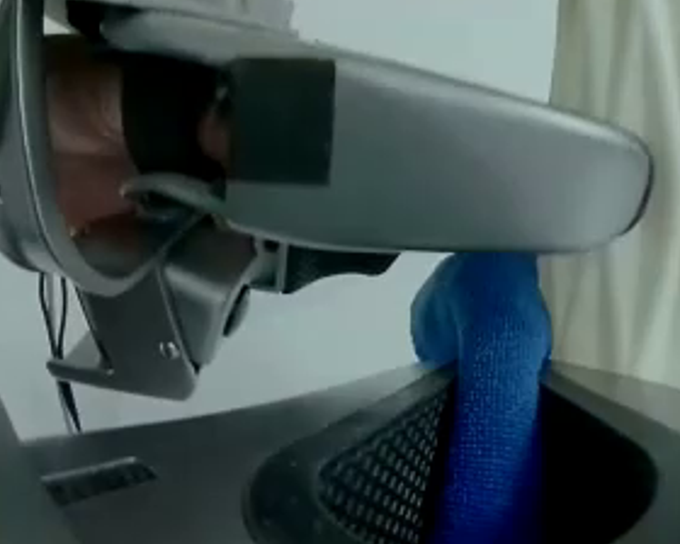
### Which is further off, pixel (x=290, y=319) or the blue cloth near (x=491, y=367)?
pixel (x=290, y=319)

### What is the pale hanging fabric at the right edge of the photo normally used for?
It is normally used to cover a window or screen off part of a room.

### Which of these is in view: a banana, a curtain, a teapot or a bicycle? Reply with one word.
Curtain

### distance camera pixel (x=450, y=202)
Use m.
0.059

### Can you estimate how far pixel (x=450, y=202) is from the blue cloth near (x=491, y=367) (m)?
0.046

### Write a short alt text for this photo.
A grey gripper is held above a dark surface, with blue fabric hanging down into an opening with a mesh side.

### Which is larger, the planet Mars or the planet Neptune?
Neptune is larger

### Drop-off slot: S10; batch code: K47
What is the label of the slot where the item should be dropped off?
The item should be dropped off at slot S10.

